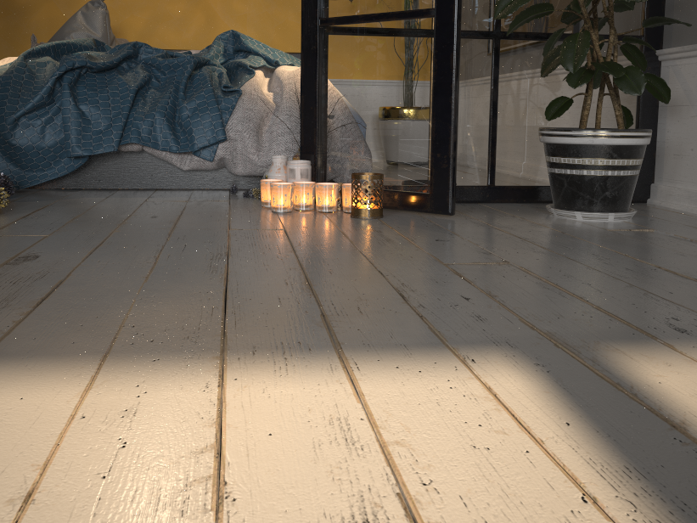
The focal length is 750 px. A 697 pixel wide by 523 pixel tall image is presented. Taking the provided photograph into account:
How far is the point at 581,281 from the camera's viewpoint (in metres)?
1.52

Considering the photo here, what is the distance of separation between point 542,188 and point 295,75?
1.16 meters

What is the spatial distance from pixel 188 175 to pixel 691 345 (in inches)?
96.6

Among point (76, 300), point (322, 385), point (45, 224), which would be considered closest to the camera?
point (322, 385)

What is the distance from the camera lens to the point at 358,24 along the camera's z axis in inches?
100

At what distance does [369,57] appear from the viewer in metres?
2.53

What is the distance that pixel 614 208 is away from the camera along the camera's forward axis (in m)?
2.43

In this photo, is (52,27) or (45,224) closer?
(45,224)

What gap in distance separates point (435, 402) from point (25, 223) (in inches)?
66.5

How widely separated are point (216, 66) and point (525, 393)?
8.95ft

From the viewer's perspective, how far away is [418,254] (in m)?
1.79

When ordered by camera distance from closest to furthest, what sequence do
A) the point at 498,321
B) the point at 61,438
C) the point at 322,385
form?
the point at 61,438 → the point at 322,385 → the point at 498,321

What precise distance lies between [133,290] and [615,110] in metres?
1.74

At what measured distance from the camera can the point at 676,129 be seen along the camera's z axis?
9.24 feet

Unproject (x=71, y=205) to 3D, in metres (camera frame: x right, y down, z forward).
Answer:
(-0.97, -0.19, 2.61)

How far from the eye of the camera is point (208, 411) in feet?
2.72

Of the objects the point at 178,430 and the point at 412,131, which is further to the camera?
the point at 412,131

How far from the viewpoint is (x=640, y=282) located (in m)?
1.53

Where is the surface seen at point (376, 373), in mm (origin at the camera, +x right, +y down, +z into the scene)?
(35, 140, 959)

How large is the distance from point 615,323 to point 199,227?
50.2 inches

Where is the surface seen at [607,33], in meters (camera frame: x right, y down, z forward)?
(1.00, -0.88, 2.85)

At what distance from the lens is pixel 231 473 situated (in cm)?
69

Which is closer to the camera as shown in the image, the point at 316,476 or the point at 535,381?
the point at 316,476
